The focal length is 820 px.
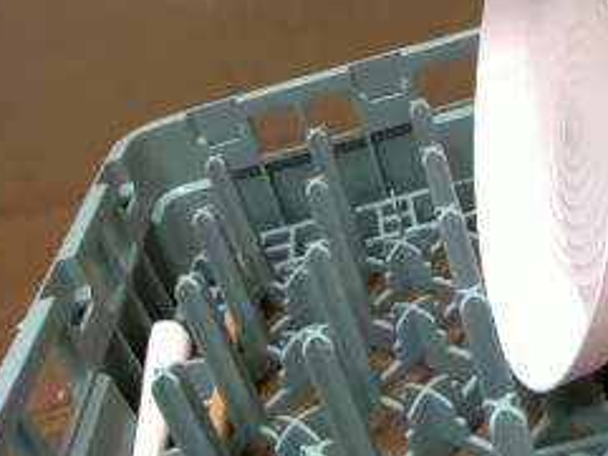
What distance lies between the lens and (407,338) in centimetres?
36.6

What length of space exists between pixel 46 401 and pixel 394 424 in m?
0.14

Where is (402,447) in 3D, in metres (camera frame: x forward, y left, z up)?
(0.343, -0.041, -0.089)

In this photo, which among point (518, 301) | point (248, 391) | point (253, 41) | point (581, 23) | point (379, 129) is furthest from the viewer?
point (253, 41)

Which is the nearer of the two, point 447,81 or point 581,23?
point 581,23

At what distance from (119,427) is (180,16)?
1.116 ft

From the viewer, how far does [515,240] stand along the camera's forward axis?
0.34m

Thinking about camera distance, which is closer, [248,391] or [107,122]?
[248,391]

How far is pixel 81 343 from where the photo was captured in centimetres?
34.8

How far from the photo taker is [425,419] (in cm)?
32.1

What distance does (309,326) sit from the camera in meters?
0.41

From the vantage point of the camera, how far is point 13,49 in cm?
61.8

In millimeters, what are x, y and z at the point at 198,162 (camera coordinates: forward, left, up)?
(471, 59, 38)

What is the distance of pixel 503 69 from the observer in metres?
0.36

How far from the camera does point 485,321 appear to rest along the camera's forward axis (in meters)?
0.27

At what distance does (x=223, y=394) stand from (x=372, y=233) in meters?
0.15

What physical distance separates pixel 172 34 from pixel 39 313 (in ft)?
1.08

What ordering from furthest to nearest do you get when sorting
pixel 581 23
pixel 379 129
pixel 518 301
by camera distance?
pixel 379 129 > pixel 518 301 > pixel 581 23

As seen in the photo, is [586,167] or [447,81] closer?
[586,167]

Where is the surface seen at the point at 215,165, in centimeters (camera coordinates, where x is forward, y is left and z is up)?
(45.3, 4.8, 3.5)

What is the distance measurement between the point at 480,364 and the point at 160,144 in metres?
0.25

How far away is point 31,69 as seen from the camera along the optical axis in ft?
2.05

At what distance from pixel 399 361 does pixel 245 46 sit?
319 millimetres
